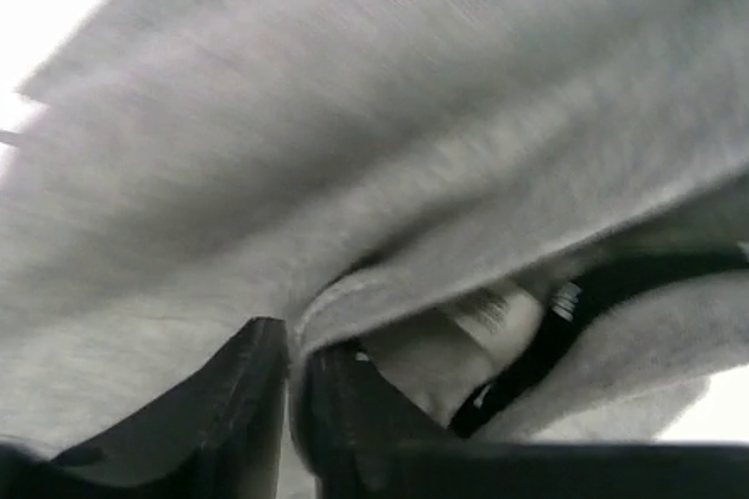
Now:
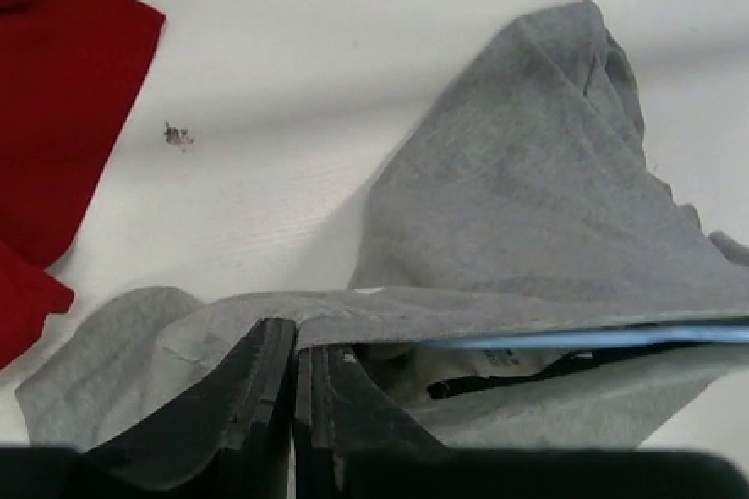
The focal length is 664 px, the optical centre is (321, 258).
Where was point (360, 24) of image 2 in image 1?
out of view
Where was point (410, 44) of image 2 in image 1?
out of view
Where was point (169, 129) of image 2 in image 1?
out of view
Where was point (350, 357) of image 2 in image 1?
on the gripper
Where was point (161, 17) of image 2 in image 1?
out of view
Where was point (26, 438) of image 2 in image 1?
out of view
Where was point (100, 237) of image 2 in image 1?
out of view
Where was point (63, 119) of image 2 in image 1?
out of view
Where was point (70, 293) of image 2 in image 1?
out of view
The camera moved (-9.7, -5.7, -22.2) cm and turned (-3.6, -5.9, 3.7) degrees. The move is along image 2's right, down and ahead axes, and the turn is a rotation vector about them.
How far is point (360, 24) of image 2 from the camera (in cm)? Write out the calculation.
In image 1: out of view, so can't triangulate
Depth by eye ≈ 45.9 cm
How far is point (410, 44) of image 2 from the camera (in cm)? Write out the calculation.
In image 1: out of view, so can't triangulate
Depth by eye ≈ 47.0 cm
